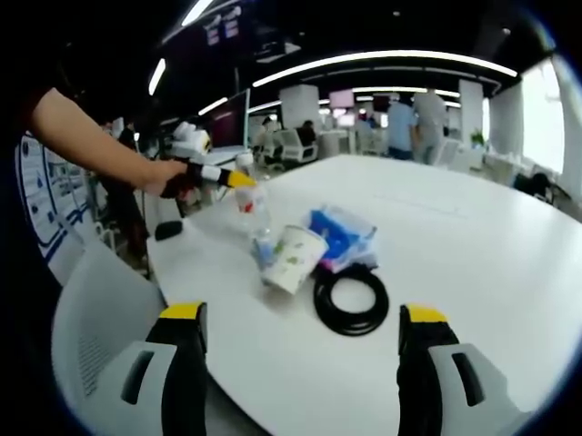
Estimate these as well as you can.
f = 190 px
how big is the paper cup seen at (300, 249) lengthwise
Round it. 8 centimetres.
